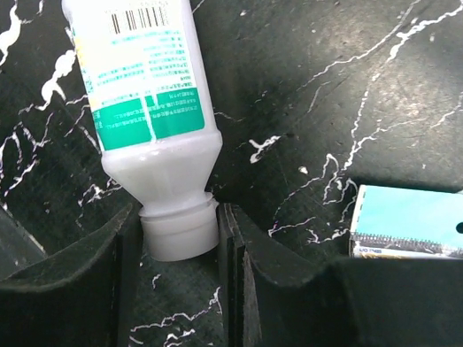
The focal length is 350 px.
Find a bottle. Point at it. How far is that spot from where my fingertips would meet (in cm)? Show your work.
Where the fingertips would meet: pixel (181, 209), depth: about 14.9 cm
Bottle: pixel (127, 13), depth: about 10.6 cm
Forward = object depth - fingertip depth = 10.6 - 14.9 = -4.3 cm
Right of the fingertips: about -1.4 cm
Down from the fingertips: about -6.4 cm
Distance = sqrt(forward^2 + right^2 + down^2) = sqrt((-4.3)^2 + (-1.4)^2 + (-6.4)^2) = 7.8 cm
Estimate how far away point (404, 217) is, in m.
0.127
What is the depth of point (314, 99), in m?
0.137
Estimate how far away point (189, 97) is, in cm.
11.5
